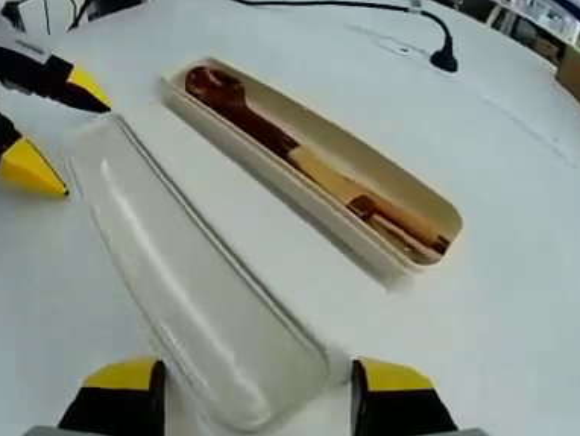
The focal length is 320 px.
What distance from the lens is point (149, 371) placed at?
0.290 ft

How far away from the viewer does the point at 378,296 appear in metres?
0.148

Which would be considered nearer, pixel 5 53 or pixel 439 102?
pixel 5 53

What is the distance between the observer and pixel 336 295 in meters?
0.146

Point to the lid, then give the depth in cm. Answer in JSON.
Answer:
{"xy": [189, 283], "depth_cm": 14.2}

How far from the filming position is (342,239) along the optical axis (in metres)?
0.159

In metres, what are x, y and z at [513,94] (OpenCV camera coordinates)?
(0.314, -0.165, 0.339)

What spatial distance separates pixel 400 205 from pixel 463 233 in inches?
2.11

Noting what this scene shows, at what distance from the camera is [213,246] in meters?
0.156

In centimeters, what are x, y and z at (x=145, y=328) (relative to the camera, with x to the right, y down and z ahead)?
(-6.3, 5.0, 12.6)

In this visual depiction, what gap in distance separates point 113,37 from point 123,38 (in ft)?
0.100

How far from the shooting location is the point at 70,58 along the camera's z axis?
31.8 cm

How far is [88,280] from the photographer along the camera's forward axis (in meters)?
0.136

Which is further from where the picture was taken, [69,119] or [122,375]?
[69,119]

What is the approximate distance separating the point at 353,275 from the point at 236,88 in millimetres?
153

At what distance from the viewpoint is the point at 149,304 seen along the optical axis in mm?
134

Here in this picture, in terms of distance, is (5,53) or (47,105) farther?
(47,105)

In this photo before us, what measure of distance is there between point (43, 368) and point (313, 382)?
0.124m
